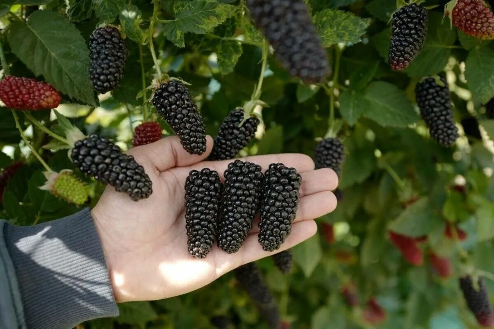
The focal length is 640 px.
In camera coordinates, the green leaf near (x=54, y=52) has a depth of 40.6cm.
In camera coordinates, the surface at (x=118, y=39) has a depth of 40.5cm.
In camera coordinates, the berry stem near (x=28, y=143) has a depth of 42.7cm.
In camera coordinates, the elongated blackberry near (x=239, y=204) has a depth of 43.3cm.
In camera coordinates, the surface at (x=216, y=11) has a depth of 40.2cm.
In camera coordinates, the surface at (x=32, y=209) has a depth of 47.0cm.
